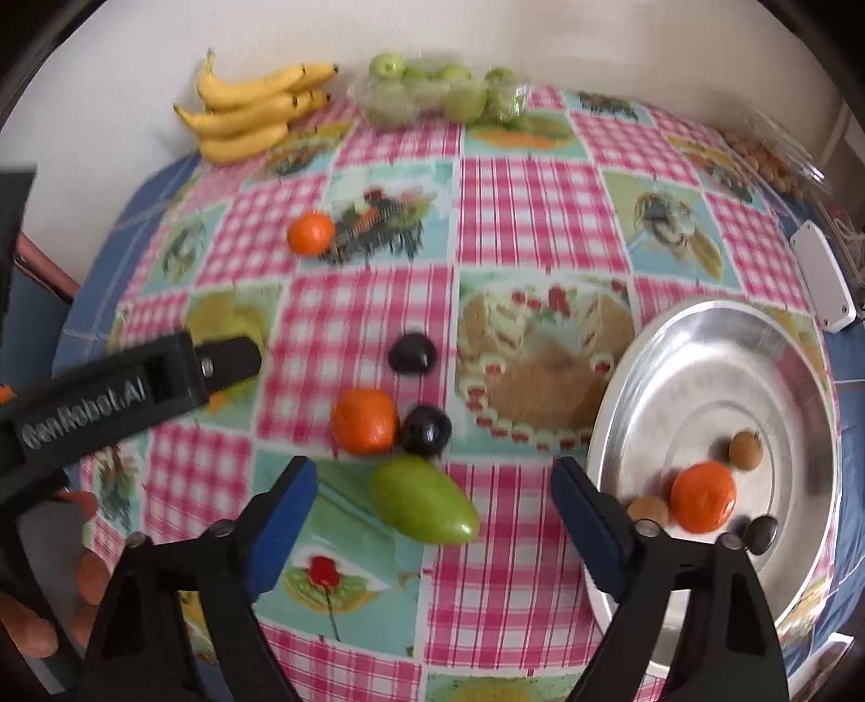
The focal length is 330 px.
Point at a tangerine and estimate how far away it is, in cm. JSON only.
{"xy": [365, 418], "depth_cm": 15.6}
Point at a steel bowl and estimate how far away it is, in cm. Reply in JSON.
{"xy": [713, 369], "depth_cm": 15.9}
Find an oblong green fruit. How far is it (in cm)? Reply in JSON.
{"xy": [416, 498], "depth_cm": 13.8}
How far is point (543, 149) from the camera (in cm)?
24.0
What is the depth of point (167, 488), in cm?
18.8
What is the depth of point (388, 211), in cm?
23.7
